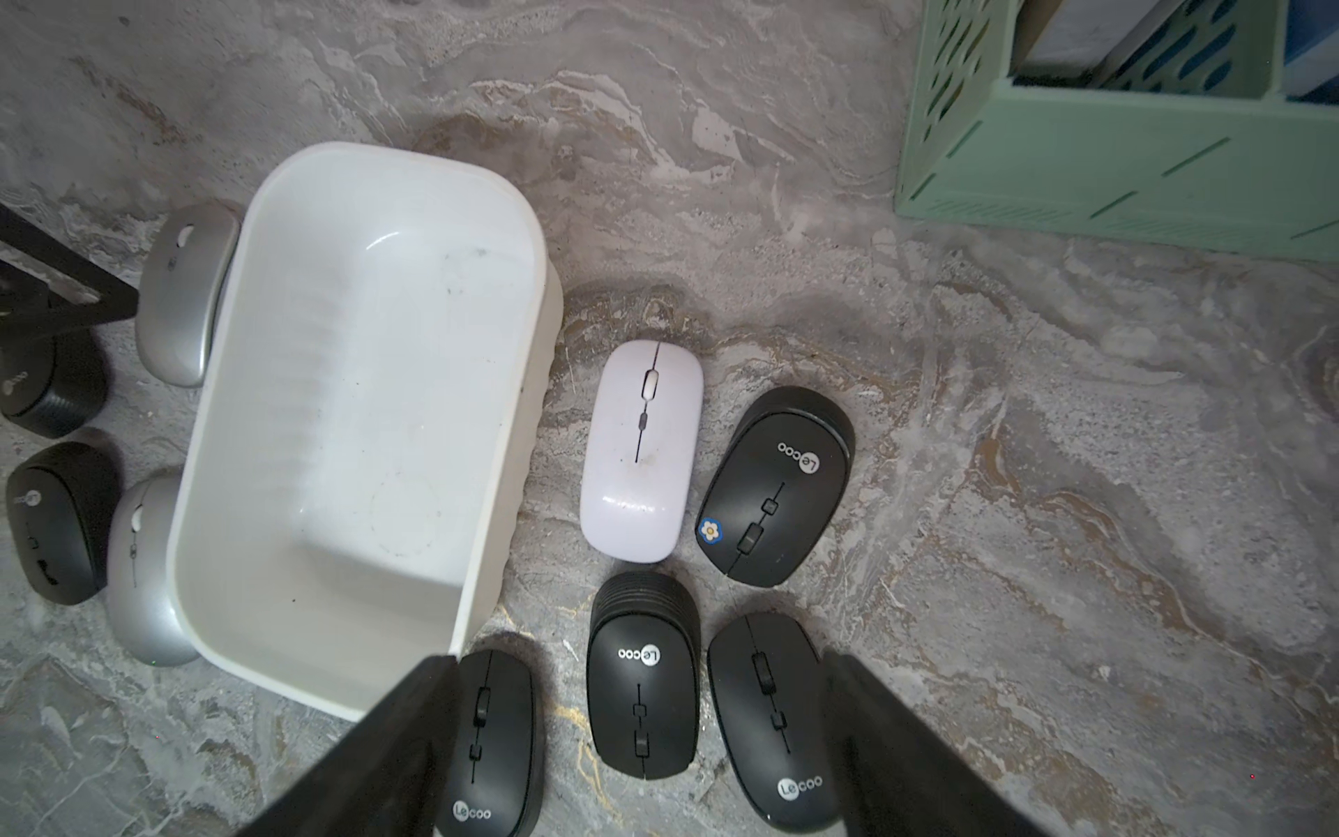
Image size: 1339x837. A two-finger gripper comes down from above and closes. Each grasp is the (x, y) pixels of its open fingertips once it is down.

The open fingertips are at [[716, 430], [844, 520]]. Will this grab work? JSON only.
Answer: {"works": true}

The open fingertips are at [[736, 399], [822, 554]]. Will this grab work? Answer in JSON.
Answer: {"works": true}

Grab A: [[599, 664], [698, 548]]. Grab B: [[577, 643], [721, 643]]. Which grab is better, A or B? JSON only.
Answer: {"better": "B", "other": "finger_hits_object"}

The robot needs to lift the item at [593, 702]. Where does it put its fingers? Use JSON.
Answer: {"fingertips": [[575, 663], [719, 674]]}

